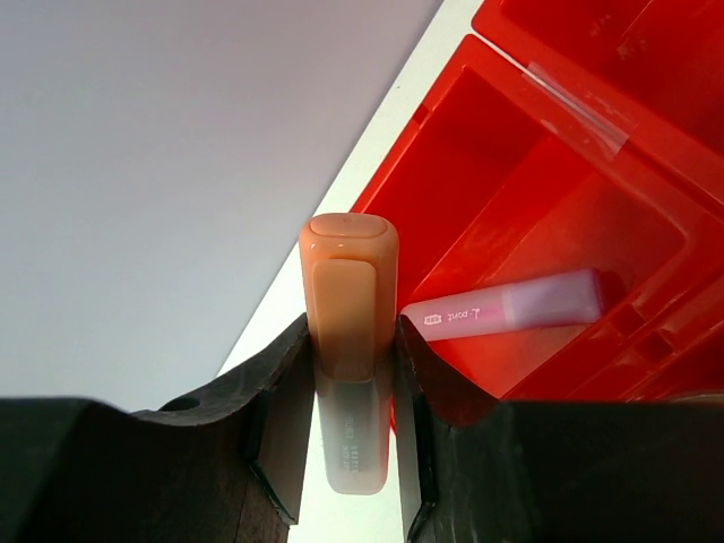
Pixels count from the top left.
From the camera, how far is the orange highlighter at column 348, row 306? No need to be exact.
Somewhere near 11 centimetres.
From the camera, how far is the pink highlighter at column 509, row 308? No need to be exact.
Somewhere near 21 centimetres.
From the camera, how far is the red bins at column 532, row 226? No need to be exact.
Somewhere near 23 centimetres.
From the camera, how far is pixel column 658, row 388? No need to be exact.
Somewhere near 13 centimetres.
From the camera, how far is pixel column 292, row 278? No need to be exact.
Somewhere near 38 centimetres.
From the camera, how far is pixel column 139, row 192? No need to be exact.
Somewhere near 28 centimetres.
